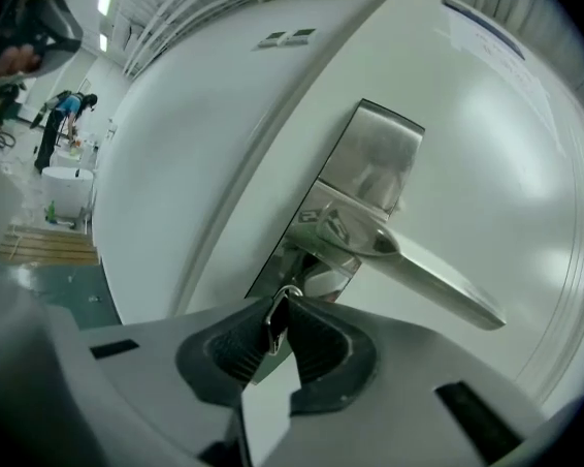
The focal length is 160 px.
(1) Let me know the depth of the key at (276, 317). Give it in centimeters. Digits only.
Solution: 10.2
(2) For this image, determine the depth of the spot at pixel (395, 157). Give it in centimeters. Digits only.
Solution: 11.3
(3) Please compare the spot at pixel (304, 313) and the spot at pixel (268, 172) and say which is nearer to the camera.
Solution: spot at pixel (304, 313)
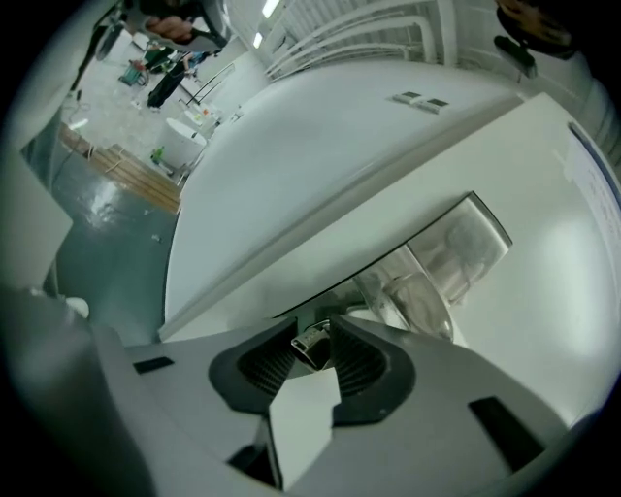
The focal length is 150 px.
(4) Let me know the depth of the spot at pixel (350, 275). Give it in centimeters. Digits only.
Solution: 13.1
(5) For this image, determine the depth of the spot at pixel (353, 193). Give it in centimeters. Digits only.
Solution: 24.6
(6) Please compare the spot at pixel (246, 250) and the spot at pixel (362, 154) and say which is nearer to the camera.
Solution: spot at pixel (362, 154)
